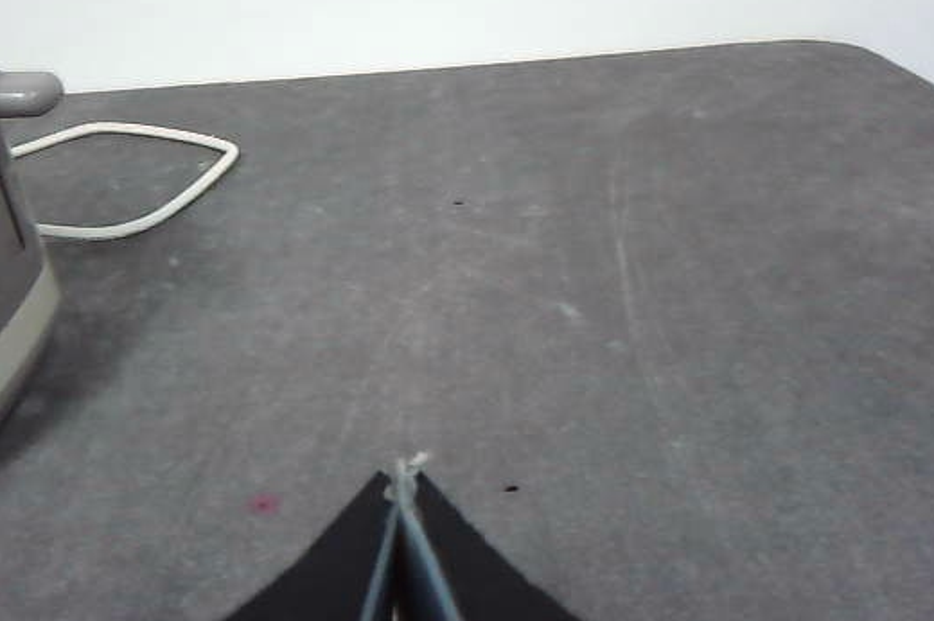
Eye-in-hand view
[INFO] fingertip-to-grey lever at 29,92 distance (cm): 24.6
